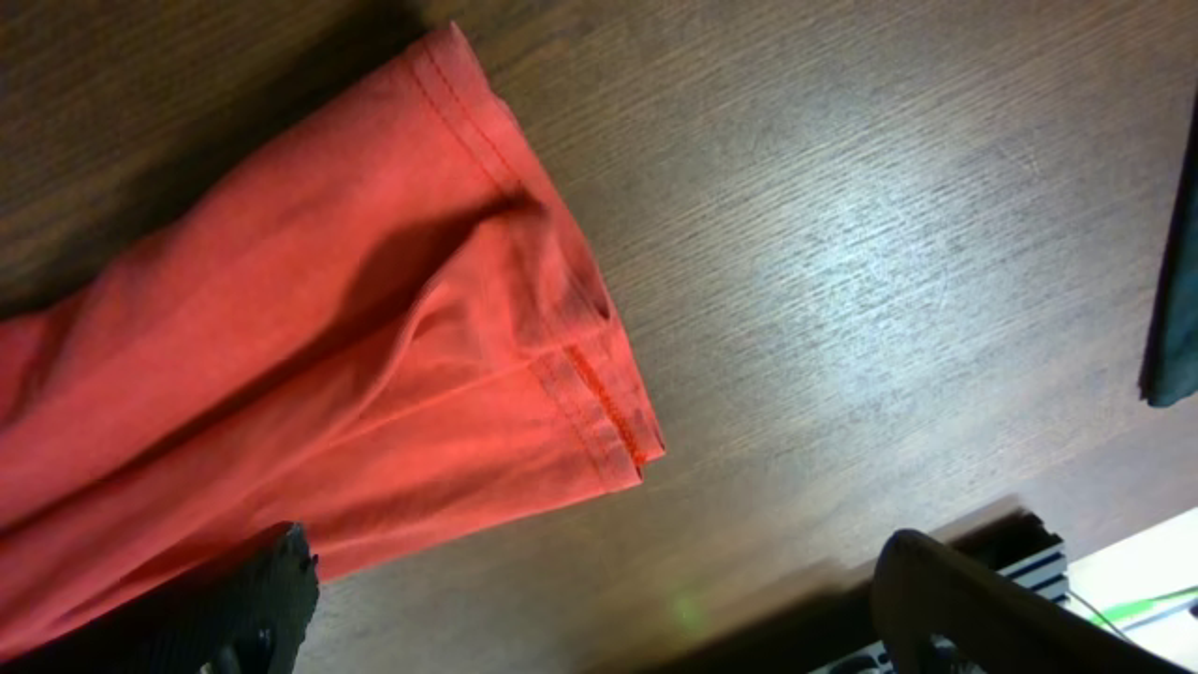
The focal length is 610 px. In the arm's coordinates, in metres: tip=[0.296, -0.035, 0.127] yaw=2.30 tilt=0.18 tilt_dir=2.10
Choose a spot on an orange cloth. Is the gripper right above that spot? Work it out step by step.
Orange cloth: pixel (339, 364)
Going straight down, the gripper lands at: (535, 287)
Error right in the image ≈ -0.066 m
Error up in the image ≈ -0.027 m
Image right, in the arm's axes = (cos(yaw), sin(yaw)) = (cos(2.30), sin(2.30)) = (-0.666, 0.746)
Image up, in the arm's axes = (-sin(yaw), cos(yaw)) = (-0.746, -0.666)
Move = error right * image right + error up * image up = -0.066 * (-0.666, 0.746) + (-0.027) * (-0.746, -0.666) = (0.064, -0.031) m
Target = tip + move = (0.296, -0.035) + (0.064, -0.031) = (0.360, -0.066) m
Distance to move = sqrt(0.064^2 + (-0.031)^2) = 0.071 m
Lined up (within 0.02 m)? 0.071 >= 0.02, so no
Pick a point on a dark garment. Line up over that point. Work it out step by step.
Dark garment: pixel (1170, 358)
Going straight down, the gripper lands at: (535, 287)
Error right in the image ≈ 0.302 m
Error up in the image ≈ -0.064 m
Image right, in the arm's axes = (cos(yaw), sin(yaw)) = (cos(2.30), sin(2.30)) = (-0.666, 0.746)
Image up, in the arm's axes = (-sin(yaw), cos(yaw)) = (-0.746, -0.666)
Move = error right * image right + error up * image up = 0.302 * (-0.666, 0.746) + (-0.064) * (-0.746, -0.666) = (-0.153, 0.268) m
Target = tip + move = (0.296, -0.035) + (-0.153, 0.268) = (0.143, 0.233) m
Distance to move = sqrt((-0.153)^2 + 0.268^2) = 0.309 m
Lined up before moving (within 0.02 m)? 0.309 >= 0.02, so no
